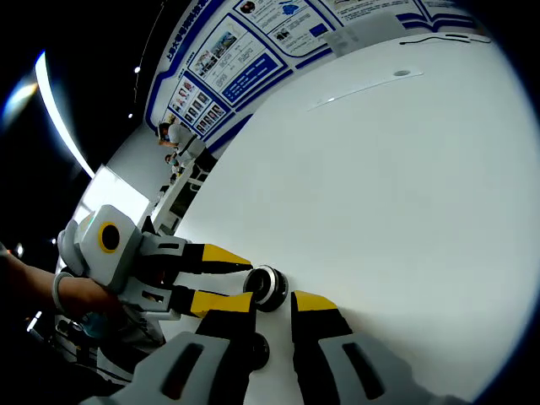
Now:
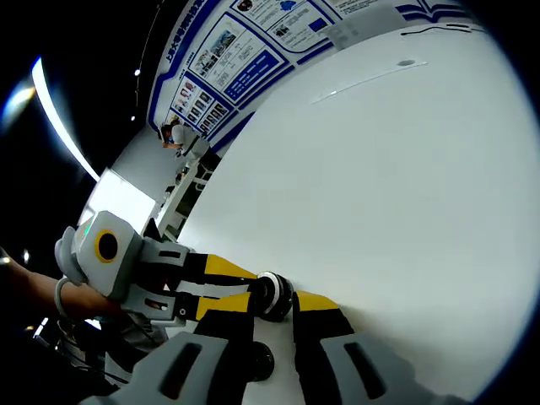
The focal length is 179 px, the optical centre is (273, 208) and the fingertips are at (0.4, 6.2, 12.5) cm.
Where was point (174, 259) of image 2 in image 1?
[173, 250]
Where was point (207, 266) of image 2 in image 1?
[204, 255]
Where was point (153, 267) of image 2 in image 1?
[152, 259]
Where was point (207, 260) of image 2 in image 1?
[204, 249]
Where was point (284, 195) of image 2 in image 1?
[281, 194]
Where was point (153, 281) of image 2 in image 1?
[152, 274]
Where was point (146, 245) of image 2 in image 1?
[145, 239]
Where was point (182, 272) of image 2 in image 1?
[181, 262]
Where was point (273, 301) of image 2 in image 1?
[269, 293]
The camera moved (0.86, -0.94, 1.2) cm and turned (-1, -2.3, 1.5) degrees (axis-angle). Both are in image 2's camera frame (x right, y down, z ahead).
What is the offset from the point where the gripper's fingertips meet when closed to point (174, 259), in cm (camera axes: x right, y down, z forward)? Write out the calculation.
In image 1: (173, 250)
Lens distortion: too large to triangulate
Depth ≈ 14.2 cm
Right of the camera ≈ -9.1 cm
Down from the camera ≈ 4.7 cm
Offset = (right, down, depth) - fingertips = (-9.1, 4.7, 14.2) - (0.4, 6.2, 12.5) = (-9.5, -1.5, 1.7) cm
Between the fingers? no
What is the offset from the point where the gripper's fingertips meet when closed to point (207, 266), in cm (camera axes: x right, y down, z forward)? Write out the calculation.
In image 1: (204, 255)
Lens distortion: too large to triangulate
Depth ≈ 14.1 cm
Right of the camera ≈ -5.6 cm
Down from the camera ≈ 4.9 cm
Offset = (right, down, depth) - fingertips = (-5.6, 4.9, 14.1) - (0.4, 6.2, 12.5) = (-6.0, -1.3, 1.6) cm
Between the fingers? no
